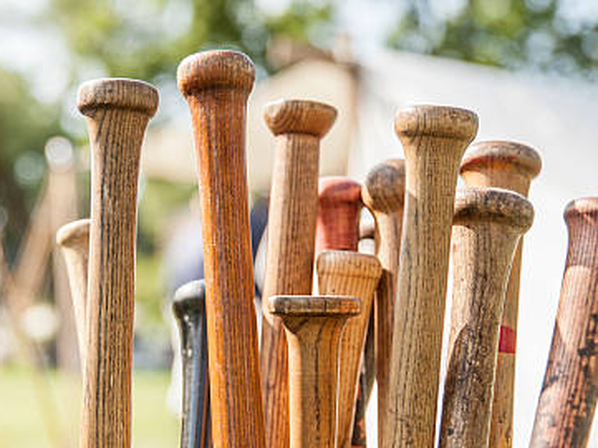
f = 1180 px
The bat knob at (313, 306) is at a depth of 0.734 m.
The real-world length of the bat knob at (313, 306) comes to approximately 0.057 m.
